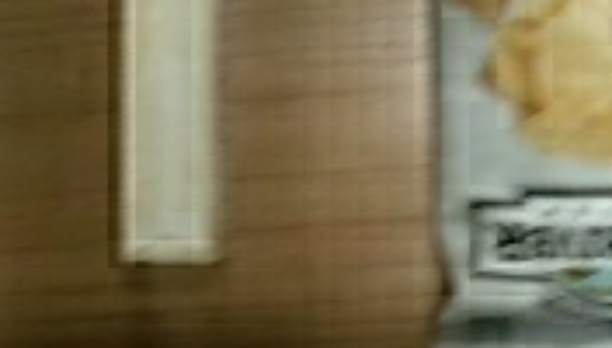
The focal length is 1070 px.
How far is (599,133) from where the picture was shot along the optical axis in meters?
0.333

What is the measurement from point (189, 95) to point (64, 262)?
3.29 inches

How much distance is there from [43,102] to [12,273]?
0.206 feet

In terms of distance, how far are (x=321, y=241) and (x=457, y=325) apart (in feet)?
0.188

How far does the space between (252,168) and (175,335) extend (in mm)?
66

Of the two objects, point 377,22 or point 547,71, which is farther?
point 377,22

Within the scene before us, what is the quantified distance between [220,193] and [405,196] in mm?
66

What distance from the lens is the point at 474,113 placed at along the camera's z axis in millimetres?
356

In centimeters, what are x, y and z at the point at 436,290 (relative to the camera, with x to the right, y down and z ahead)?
(4.6, 4.1, 37.8)

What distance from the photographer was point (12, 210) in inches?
15.57

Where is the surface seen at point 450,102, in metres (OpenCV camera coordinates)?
(0.049, -0.024, 0.363)

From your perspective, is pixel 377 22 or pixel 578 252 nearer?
pixel 578 252

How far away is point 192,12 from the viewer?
35.9 cm

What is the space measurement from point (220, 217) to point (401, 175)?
0.219 feet

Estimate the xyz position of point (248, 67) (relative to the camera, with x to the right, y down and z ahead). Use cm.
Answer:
(-2.1, -3.8, 38.9)

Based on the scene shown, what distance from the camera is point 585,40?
1.092 ft

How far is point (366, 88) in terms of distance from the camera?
385mm

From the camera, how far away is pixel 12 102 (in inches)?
15.64

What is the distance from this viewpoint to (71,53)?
1.299 feet

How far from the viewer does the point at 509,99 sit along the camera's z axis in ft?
1.137
